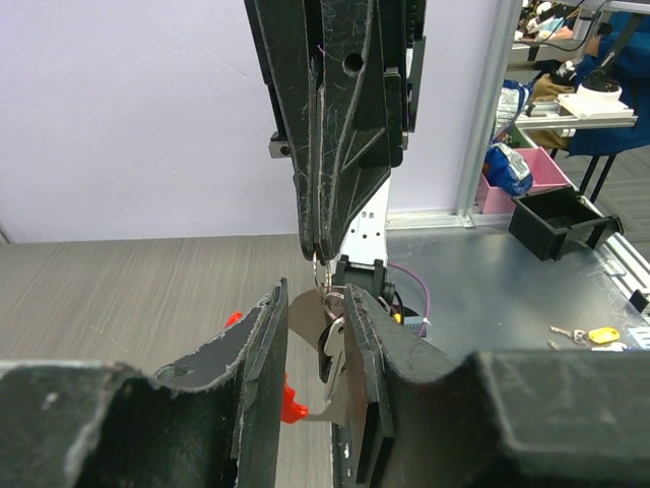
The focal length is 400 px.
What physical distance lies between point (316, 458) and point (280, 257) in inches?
15.18

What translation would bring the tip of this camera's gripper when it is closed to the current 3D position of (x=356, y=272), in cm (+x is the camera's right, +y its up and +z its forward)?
(4.4, -1.7, 37.6)

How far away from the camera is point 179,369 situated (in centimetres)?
7.1

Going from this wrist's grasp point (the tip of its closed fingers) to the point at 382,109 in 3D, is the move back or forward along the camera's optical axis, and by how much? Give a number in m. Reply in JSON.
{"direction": "forward", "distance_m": 0.038}

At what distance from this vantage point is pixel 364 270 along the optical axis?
0.524 m

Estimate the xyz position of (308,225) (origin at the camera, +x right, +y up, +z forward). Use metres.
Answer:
(-0.007, 0.008, 0.160)

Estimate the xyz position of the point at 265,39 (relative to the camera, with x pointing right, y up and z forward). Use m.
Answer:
(-0.025, 0.085, 0.162)

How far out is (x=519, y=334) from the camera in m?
0.621

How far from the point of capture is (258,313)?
110mm

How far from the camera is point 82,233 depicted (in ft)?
2.833

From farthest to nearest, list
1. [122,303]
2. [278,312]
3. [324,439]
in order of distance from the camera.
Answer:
1. [122,303]
2. [324,439]
3. [278,312]

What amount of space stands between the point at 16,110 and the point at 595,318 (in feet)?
3.428

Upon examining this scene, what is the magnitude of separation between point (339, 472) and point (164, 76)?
65.7 cm

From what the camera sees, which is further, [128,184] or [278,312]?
[128,184]

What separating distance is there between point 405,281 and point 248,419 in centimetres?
67.7

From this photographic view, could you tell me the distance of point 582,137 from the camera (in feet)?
3.965

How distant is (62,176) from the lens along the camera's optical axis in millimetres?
777

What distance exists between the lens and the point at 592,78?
44.18 inches

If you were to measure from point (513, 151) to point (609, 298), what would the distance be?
32.5 cm

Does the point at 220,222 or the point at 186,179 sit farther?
the point at 220,222

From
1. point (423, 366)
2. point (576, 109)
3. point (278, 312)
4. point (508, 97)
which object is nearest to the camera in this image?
point (423, 366)

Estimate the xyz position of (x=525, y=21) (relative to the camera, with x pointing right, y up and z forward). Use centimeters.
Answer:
(39.1, 43.9, 77.2)

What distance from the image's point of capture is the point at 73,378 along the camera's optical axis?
0.108 ft

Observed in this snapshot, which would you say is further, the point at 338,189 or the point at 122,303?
the point at 122,303

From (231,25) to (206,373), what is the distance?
0.676 meters

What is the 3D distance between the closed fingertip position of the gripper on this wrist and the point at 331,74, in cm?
8.8

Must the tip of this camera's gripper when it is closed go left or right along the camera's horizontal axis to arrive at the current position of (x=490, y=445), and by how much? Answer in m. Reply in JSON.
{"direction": "right", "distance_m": 0.018}
